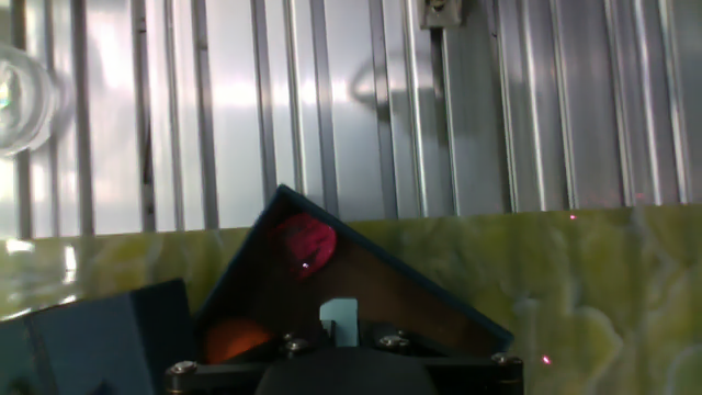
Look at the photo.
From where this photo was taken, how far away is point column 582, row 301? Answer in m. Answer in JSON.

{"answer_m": 0.33}

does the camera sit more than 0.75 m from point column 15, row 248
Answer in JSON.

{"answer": false}

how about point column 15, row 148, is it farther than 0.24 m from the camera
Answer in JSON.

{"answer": true}

